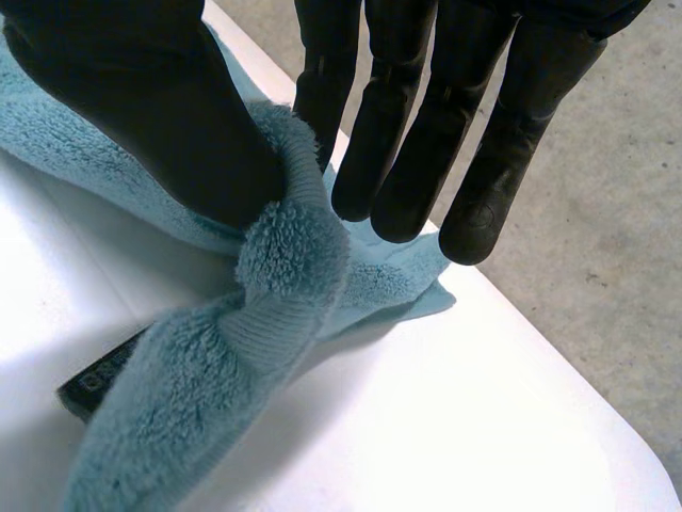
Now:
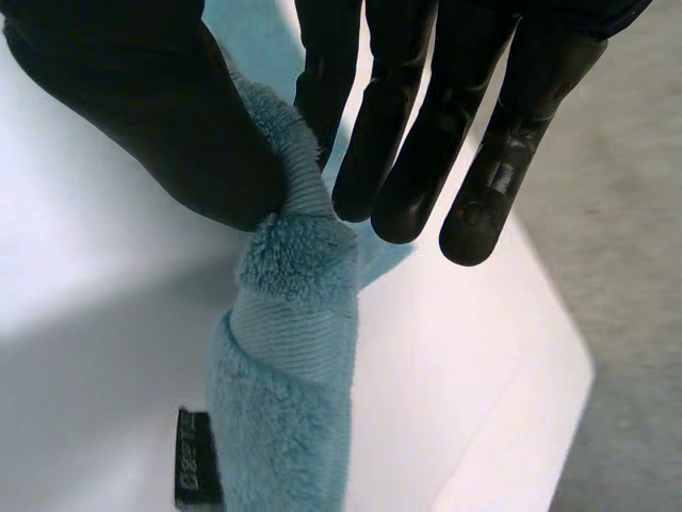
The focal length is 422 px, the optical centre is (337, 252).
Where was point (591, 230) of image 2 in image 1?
[596, 297]
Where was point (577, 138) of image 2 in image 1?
[549, 204]
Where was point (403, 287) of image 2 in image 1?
[452, 408]
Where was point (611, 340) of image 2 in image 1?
[662, 420]
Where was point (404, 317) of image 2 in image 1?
[471, 453]
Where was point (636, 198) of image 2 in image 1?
[632, 253]
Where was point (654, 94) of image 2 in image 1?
[612, 148]
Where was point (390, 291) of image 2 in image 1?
[441, 418]
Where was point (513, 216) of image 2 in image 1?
[505, 300]
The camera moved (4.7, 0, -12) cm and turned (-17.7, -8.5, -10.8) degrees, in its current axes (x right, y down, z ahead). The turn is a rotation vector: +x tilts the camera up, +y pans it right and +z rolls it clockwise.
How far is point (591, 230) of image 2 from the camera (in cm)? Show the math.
Same point in image 1: (596, 297)
Lens distortion: small
Without the rotation = (596, 297) rotated by (17.7, 8.5, 10.8) degrees = (688, 224)
Shift in x = 688 - 591 = 97 px
Pixels from centre = 688 - 337 = 351 px
Depth = (focal length * move right - pixels from centre * move ahead) / shift = (422 * 4.7 - 351 * (-12)) / 97 = (1983.4 - (-4212)) / 97 = 6195.4 / 97 = 63.9 cm
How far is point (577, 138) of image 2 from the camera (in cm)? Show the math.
Same point in image 1: (549, 204)
Lens distortion: small
Without the rotation = (549, 204) rotated by (17.7, 8.5, 10.8) degrees = (675, 108)
Shift in x = 675 - 577 = 98 px
Pixels from centre = 675 - 337 = 338 px
Depth = (focal length * move right - pixels from centre * move ahead) / shift = (422 * 4.7 - 338 * (-12)) / 98 = (1983.4 - (-4056)) / 98 = 6039.4 / 98 = 61.6 cm
